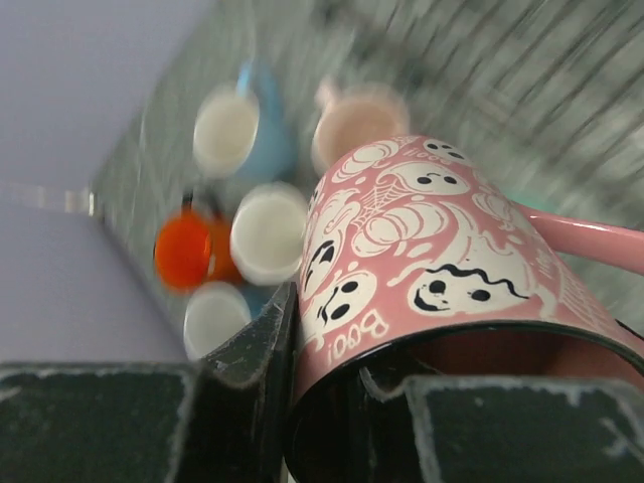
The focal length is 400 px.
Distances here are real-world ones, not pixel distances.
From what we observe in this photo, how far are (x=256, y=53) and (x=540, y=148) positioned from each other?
0.37 m

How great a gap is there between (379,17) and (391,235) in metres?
0.44

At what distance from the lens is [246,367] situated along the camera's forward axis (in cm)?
6.8

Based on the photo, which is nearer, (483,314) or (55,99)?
(483,314)

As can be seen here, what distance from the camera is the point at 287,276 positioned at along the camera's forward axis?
0.36 metres

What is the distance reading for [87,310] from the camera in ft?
1.67

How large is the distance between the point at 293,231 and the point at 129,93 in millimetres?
370

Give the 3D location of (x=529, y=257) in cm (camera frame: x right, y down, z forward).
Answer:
(4.9, 0.3, 9.1)

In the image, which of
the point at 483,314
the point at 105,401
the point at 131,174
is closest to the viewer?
the point at 105,401

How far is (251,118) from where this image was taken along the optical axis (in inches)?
16.91

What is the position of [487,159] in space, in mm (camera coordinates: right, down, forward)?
(165, -84, 390)

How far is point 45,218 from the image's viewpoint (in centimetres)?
58.5

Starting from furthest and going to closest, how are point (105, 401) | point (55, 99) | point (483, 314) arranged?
point (55, 99), point (483, 314), point (105, 401)

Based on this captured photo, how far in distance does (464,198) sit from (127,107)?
2.066ft

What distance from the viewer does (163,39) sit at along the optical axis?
1.852 ft

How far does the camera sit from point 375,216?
11.3 centimetres

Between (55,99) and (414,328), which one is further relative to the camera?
(55,99)

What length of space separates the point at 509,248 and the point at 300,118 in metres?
0.43

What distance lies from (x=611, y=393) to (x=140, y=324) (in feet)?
1.96

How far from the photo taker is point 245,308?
1.243 feet

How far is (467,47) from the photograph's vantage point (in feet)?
1.33

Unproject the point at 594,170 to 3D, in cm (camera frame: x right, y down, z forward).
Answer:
(24.5, -6.6, 35.0)

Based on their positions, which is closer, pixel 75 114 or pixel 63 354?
pixel 63 354
